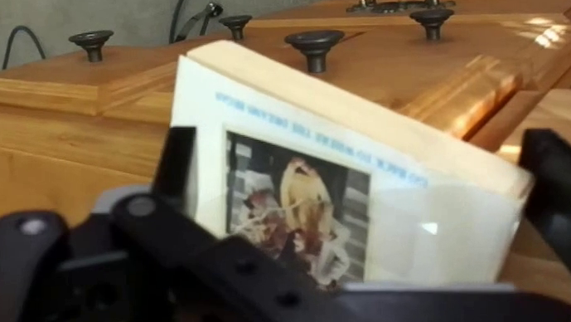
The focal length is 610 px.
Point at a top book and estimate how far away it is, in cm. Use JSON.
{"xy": [365, 197], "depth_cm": 16.0}
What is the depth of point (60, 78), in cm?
39.5
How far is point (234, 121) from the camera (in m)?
0.180
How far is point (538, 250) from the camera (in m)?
0.157
